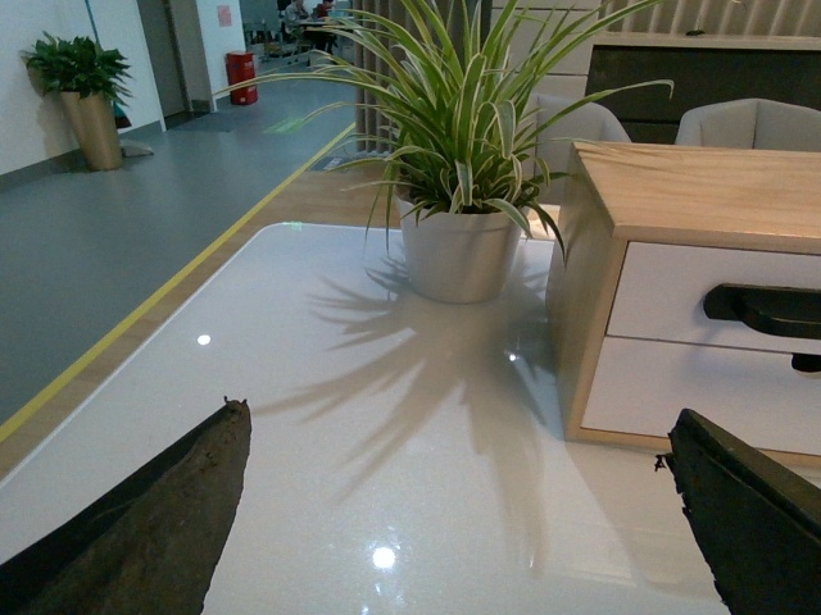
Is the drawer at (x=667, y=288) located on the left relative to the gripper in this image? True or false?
false

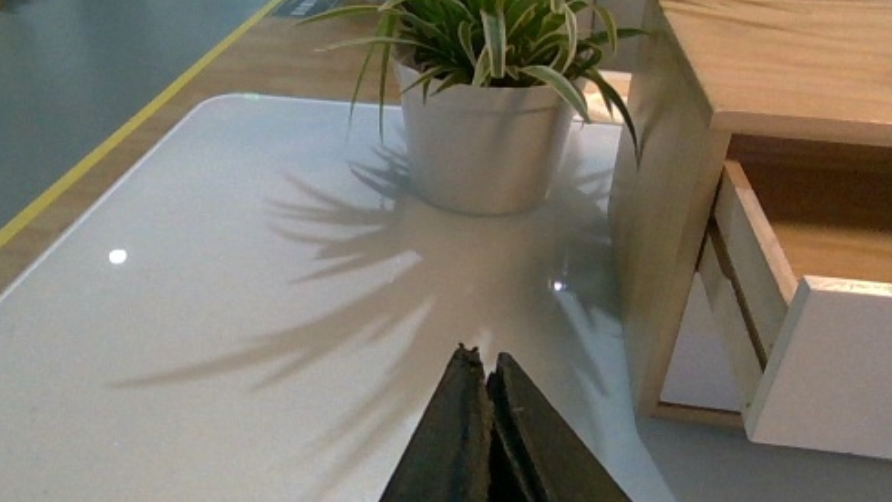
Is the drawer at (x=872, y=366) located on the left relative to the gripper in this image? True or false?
false

